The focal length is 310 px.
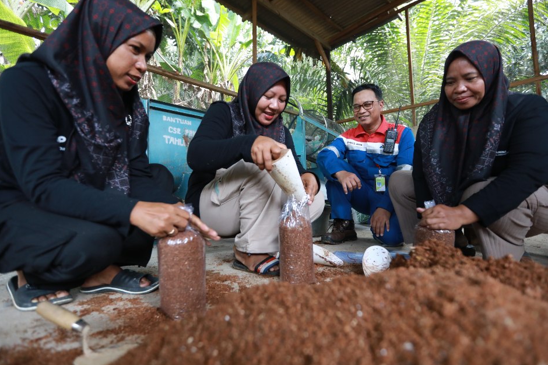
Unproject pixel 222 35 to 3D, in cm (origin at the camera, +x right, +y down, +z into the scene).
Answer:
(-140, -402, 848)

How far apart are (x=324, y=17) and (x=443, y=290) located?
222 inches

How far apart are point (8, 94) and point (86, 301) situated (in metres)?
0.89

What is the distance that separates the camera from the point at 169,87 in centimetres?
978

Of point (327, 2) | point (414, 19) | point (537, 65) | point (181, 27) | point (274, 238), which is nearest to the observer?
point (274, 238)

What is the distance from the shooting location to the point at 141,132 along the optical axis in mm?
1690

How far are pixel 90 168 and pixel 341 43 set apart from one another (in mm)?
5792

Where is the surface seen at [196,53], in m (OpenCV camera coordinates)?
(-2.48, -4.13, 9.95)

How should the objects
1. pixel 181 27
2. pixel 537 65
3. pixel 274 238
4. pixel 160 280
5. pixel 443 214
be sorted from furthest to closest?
pixel 181 27, pixel 537 65, pixel 274 238, pixel 443 214, pixel 160 280

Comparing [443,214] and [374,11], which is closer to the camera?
[443,214]

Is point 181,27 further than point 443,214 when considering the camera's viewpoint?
Yes

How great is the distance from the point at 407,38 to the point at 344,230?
4.22m

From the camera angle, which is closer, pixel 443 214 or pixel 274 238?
pixel 443 214

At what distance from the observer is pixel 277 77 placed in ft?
6.21

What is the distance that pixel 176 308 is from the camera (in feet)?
3.57

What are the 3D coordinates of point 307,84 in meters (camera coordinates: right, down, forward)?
(0.82, -2.39, 7.52)

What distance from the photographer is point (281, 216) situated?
4.82ft

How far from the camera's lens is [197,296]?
1.13m

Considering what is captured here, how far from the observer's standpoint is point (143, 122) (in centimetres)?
169

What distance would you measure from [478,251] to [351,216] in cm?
107

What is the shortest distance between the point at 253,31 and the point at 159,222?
4327 mm

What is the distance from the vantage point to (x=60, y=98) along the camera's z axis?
4.33 feet

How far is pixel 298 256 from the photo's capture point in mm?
1391
